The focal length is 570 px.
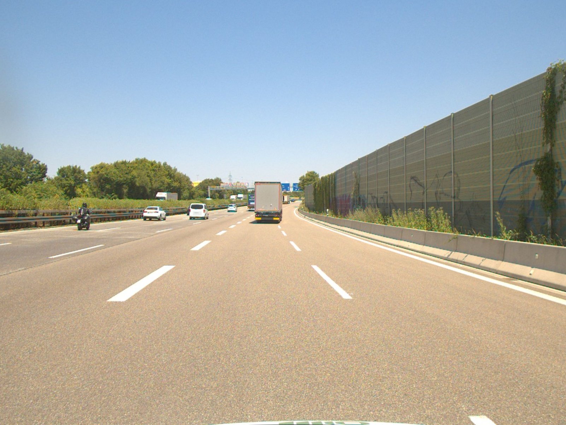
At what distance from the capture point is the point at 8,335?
696cm

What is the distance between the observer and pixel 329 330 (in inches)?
290

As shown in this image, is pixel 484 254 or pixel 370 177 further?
pixel 370 177

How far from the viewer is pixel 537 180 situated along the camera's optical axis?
1683cm

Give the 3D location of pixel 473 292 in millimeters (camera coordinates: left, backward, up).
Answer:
(-3659, -10902, -1467)

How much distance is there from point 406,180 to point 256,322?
1006 inches

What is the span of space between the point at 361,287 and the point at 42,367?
23.7 feet

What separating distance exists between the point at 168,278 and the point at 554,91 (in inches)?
460

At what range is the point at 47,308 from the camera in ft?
28.8

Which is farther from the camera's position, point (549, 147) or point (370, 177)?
point (370, 177)

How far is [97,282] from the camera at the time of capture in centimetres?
1184

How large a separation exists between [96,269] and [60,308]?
5782mm

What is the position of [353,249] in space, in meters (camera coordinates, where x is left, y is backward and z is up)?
(-2.77, -22.45, -1.40)

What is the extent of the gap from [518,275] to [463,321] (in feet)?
21.7

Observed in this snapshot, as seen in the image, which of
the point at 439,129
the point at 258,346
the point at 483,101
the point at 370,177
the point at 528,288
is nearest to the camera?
the point at 258,346

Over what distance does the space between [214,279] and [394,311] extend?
5005 mm

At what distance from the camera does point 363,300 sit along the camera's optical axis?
9.82 meters

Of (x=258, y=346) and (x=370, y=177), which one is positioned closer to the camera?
(x=258, y=346)

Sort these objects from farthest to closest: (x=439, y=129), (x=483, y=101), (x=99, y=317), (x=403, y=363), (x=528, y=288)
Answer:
(x=439, y=129) → (x=483, y=101) → (x=528, y=288) → (x=99, y=317) → (x=403, y=363)

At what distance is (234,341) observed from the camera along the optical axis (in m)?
6.61

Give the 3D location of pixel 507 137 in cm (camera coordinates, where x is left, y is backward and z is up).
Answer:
(-754, -1903, 241)

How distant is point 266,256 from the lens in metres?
18.8

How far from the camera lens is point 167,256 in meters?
18.2
